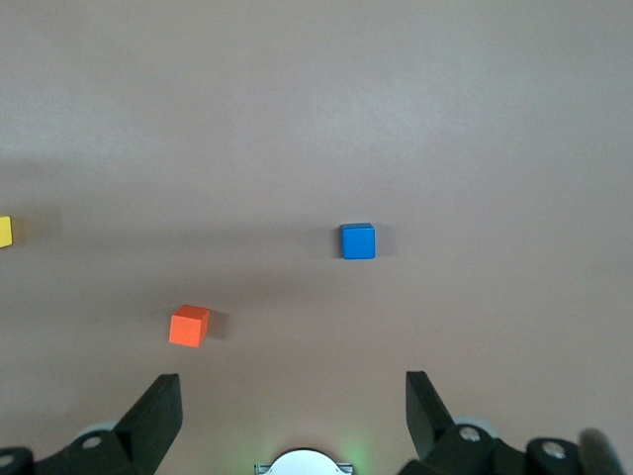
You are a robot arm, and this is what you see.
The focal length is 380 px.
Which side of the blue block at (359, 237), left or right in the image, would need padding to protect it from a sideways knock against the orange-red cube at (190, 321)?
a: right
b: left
b
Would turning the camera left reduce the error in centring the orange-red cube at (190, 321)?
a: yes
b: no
a
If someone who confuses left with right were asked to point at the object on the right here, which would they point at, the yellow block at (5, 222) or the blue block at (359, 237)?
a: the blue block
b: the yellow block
b
